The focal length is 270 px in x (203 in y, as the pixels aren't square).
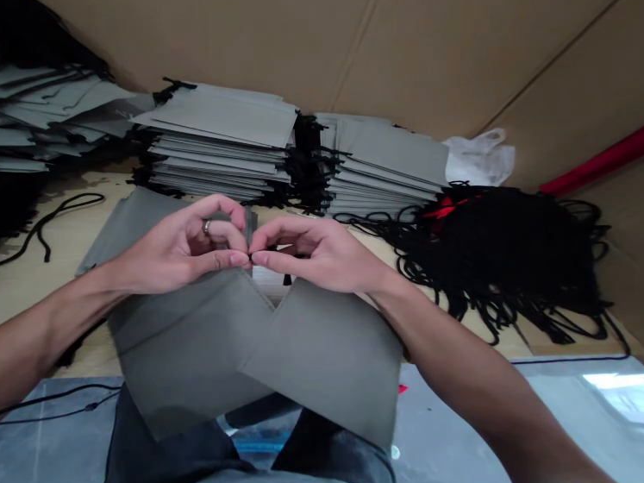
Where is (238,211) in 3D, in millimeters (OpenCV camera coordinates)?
(-76, -36, 234)

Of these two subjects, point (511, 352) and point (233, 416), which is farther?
point (233, 416)

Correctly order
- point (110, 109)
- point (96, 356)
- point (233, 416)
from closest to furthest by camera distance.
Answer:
point (96, 356) → point (110, 109) → point (233, 416)

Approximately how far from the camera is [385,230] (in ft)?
1.593

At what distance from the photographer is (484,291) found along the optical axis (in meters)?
0.446

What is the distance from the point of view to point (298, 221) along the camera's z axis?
0.240 m

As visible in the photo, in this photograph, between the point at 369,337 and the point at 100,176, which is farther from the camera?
the point at 100,176

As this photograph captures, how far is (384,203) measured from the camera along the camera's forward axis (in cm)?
47.9

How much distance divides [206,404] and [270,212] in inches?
13.17

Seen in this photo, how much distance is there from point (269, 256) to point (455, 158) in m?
0.557

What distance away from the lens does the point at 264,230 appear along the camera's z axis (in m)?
0.237

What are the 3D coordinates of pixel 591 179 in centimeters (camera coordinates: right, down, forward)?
(38.7, -12.3, 48.9)

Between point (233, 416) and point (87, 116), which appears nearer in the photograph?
point (87, 116)

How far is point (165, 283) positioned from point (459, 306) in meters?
0.383

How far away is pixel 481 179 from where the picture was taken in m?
0.643

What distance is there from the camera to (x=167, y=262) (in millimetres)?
192

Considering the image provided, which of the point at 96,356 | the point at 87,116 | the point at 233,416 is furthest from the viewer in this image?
the point at 233,416

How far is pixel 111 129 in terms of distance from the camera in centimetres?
33.2

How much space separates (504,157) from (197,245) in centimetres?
63.7

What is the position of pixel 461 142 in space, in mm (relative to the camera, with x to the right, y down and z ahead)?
(268, -262, 600)

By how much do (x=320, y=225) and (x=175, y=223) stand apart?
123mm

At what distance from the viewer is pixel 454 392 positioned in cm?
30.8

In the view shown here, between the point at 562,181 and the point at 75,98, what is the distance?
2.356ft
